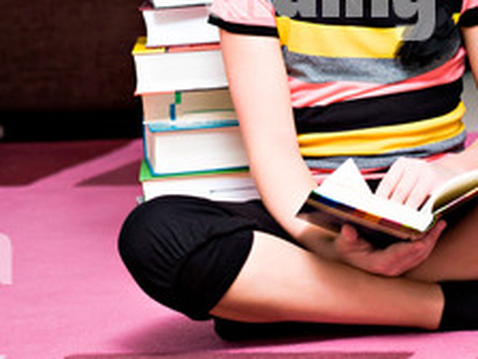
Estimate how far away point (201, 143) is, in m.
3.067
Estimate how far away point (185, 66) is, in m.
3.071
